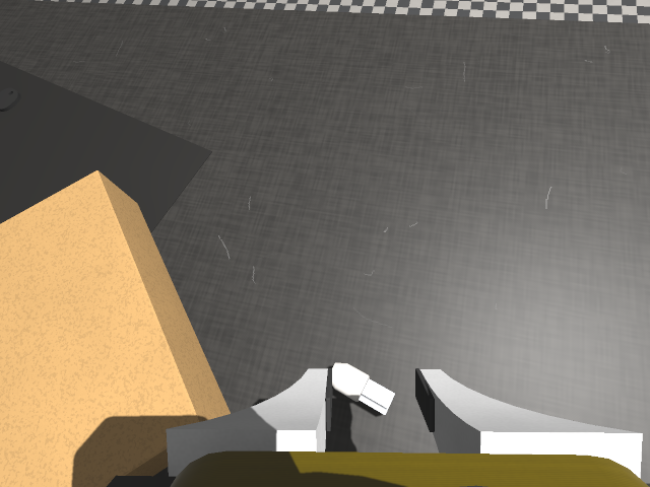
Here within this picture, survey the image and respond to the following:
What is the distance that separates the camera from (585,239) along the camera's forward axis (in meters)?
0.221

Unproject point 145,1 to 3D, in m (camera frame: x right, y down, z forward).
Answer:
(-0.790, -1.068, 1.688)

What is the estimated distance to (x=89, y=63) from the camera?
344 mm

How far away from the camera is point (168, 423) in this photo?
17.0 centimetres

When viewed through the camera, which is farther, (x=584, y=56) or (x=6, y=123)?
(x=6, y=123)

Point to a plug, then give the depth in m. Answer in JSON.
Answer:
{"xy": [361, 387], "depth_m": 0.193}

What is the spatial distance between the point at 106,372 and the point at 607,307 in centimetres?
25.9

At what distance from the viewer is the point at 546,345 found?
0.664 feet

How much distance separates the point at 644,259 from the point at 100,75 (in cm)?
42.4

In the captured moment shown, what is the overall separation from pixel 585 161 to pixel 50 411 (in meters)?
0.326

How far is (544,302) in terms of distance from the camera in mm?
211

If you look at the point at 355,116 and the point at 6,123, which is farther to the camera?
the point at 6,123

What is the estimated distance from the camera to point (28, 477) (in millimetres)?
169

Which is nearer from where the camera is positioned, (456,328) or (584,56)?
(456,328)

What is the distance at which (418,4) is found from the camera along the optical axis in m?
1.448

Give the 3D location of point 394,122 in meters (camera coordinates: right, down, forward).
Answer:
(0.050, -0.086, 0.273)

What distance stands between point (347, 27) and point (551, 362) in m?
0.286

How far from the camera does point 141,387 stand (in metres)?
0.178
